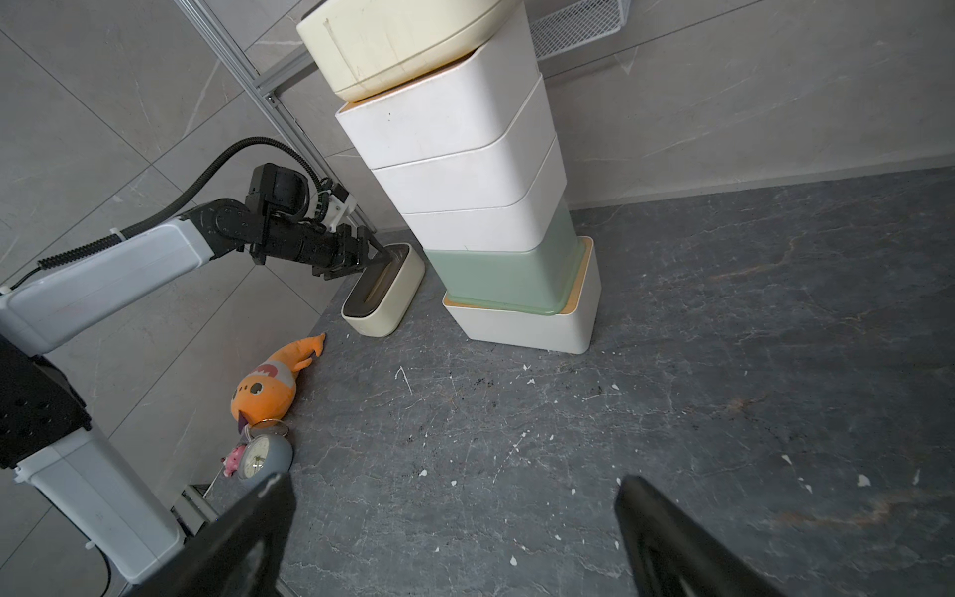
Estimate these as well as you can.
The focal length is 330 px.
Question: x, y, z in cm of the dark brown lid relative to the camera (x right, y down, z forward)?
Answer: (-16.3, -1.3, 66.8)

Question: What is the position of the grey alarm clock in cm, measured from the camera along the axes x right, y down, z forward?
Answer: (-33.6, 25.1, 57.2)

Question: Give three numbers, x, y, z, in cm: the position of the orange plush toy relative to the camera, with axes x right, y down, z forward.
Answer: (-36.2, 15.1, 65.0)

